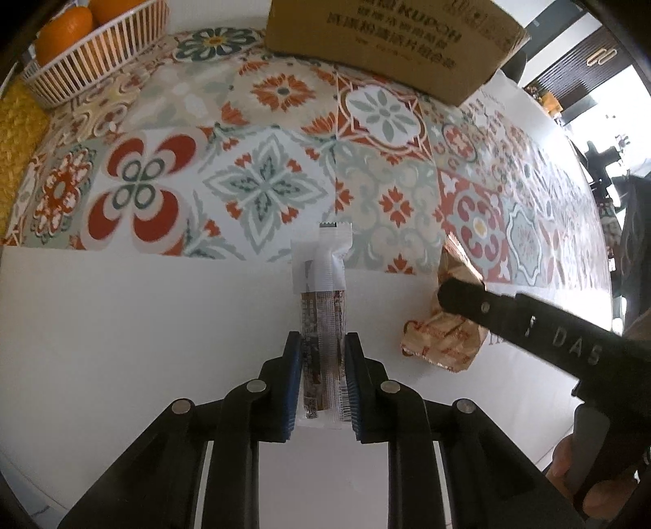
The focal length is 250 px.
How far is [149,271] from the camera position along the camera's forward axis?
123 millimetres

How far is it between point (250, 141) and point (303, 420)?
17.9 cm

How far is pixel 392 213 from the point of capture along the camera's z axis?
0.168m

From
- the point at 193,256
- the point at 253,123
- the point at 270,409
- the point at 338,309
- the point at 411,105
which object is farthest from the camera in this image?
the point at 411,105

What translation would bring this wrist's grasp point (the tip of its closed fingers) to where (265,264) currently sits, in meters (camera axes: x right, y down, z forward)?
(-0.033, -0.042, 0.011)

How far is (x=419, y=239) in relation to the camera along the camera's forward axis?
0.559ft

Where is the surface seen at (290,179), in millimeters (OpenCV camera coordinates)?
(-21, -63, 153)

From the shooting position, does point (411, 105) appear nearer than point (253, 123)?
No

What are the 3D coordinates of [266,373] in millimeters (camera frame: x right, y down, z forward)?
(-20, 35, 84)

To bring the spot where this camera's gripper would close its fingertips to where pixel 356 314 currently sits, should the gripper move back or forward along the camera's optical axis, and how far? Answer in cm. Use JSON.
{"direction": "forward", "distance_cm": 1.9}

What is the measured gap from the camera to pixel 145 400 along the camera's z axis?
0.358 ft

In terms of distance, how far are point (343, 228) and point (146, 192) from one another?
131mm

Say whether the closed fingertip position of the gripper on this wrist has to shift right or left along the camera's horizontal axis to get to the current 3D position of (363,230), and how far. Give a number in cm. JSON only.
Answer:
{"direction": "right", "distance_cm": 2.7}

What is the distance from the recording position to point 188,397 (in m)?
0.117

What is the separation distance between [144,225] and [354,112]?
183 mm

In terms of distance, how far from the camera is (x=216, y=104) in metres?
0.149

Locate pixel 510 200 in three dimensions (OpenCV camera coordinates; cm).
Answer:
(21.6, -8.8, 21.7)

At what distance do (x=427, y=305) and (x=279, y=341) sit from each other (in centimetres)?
10.3

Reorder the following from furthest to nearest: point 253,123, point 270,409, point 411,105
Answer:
1. point 411,105
2. point 253,123
3. point 270,409

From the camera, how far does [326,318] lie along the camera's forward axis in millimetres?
109

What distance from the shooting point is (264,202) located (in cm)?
14.7

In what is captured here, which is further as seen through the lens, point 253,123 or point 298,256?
point 253,123

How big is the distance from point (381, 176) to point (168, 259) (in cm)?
15.5

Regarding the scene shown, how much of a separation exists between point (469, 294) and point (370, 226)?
0.078m

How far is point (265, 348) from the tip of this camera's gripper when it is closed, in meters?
0.032

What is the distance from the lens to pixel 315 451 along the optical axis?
0.129 metres
